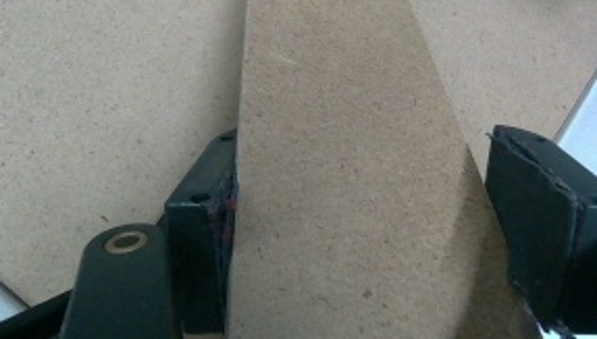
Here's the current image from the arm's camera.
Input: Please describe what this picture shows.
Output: The picture shows a flat, tapering piece of brown fibreboard between the two dark jaws of a gripper, with a similar speckled brown surface behind it.
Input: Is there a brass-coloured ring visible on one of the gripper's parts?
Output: Yes, a brass-coloured ring is visible on the gripper part at the lower left.
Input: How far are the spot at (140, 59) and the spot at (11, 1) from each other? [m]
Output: 0.052
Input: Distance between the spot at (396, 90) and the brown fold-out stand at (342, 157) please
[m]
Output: 0.032
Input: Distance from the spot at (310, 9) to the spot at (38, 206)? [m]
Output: 0.102
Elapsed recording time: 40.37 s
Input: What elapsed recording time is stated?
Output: The stated elapsed recording time is 40.37 s.
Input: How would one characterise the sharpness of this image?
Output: Slightly soft and grainy
